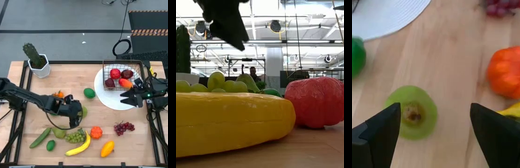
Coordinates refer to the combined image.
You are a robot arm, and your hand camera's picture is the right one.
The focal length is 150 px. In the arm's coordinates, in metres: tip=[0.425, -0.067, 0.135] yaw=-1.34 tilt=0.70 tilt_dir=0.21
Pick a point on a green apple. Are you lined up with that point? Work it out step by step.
Green apple: pixel (412, 112)
Going straight down, the gripper lands at: (426, 127)
Offset right in the image ≈ -0.019 m
Offset up in the image ≈ 0.008 m
Image right, in the arm's axes = (cos(yaw), sin(yaw)) = (cos(-1.34), sin(-1.34)) = (0.229, -0.973)
Image up, in the arm's axes = (-sin(yaw), cos(yaw)) = (0.973, 0.229)
Move = offset right * image right + offset up * image up = -0.019 * (0.229, -0.973) + 0.008 * (0.973, 0.229) = (0.003, 0.020) m
New position = tip + move = (0.425, -0.067) + (0.003, 0.020) = (0.428, -0.047) m
Distance to move = sqrt(0.003^2 + 0.020^2) = 0.02022 m
Lined up (within 0.02 m)? 0.02022 >= 0.02, so no
